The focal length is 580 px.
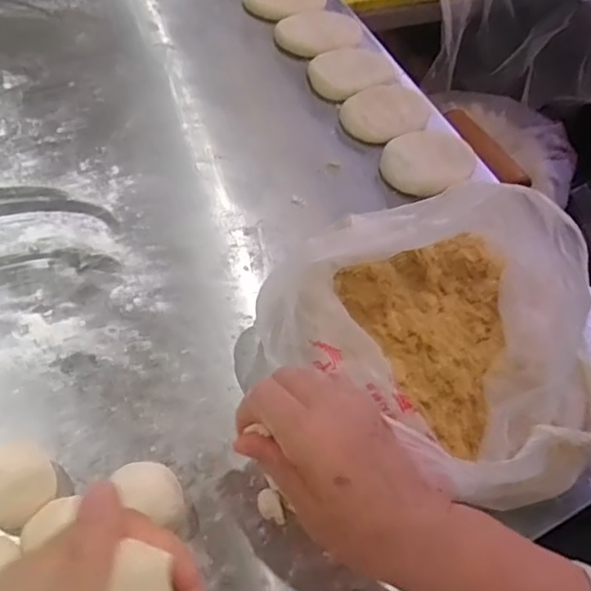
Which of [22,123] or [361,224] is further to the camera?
[22,123]

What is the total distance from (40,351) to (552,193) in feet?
2.36

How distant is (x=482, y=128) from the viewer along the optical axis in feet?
2.94

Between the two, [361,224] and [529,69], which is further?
[529,69]

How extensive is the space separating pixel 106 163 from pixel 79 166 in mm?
26

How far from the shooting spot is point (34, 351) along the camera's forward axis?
1.510ft

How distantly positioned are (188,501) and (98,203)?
0.29 meters

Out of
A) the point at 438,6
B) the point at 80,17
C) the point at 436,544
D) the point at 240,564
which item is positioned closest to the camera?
the point at 436,544

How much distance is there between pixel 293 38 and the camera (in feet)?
2.25

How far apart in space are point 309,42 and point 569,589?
60.9cm

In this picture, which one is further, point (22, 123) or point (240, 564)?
point (22, 123)

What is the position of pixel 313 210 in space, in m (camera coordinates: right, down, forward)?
(0.017, -0.083, 0.560)

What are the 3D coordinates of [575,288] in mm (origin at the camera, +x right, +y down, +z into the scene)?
(215, -5, 449)

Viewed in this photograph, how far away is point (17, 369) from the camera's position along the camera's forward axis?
451 millimetres

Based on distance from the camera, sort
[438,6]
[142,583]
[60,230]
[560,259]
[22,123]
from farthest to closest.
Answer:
[438,6]
[22,123]
[60,230]
[560,259]
[142,583]

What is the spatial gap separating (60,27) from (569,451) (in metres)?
0.68

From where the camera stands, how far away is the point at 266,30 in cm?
71.9

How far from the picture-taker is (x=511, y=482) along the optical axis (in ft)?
1.32

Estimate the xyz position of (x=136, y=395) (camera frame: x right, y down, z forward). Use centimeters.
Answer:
(-12.6, 7.9, 45.8)

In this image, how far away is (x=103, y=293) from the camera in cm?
49.6

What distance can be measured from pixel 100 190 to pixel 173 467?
27.9cm

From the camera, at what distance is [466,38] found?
3.067ft

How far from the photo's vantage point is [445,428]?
0.45 meters
